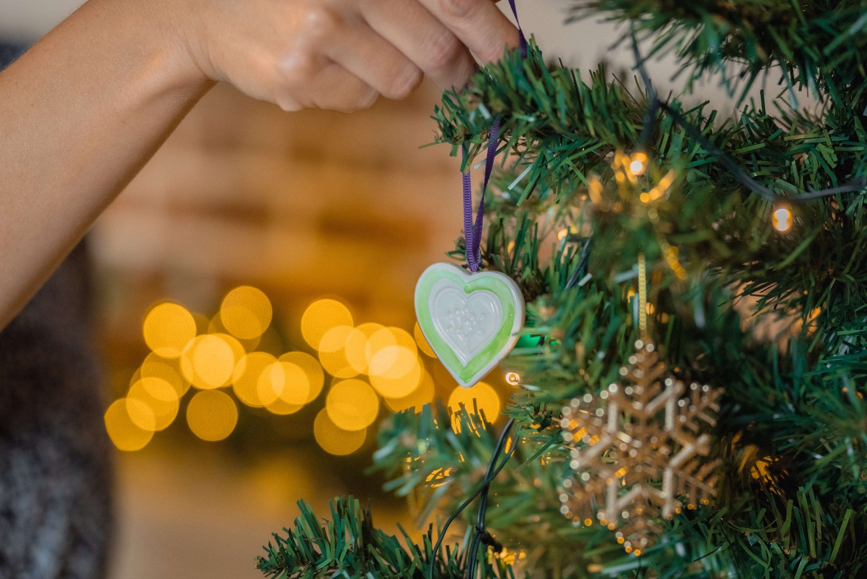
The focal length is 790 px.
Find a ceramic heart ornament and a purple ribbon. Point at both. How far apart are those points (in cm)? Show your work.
Ceramic heart ornament: pixel (468, 318), depth ≈ 34.6 cm
Purple ribbon: pixel (480, 211), depth ≈ 33.2 cm
Gap across the image ≈ 4.6 cm
Depth gap = 34.6 - 33.2 = 1.4 cm
Total distance = √(gap across the image² + depth gap²) = √(4.6² + 1.4²) = 4.8 cm
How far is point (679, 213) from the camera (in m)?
0.258
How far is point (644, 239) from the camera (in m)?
0.248
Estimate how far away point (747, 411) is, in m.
0.305
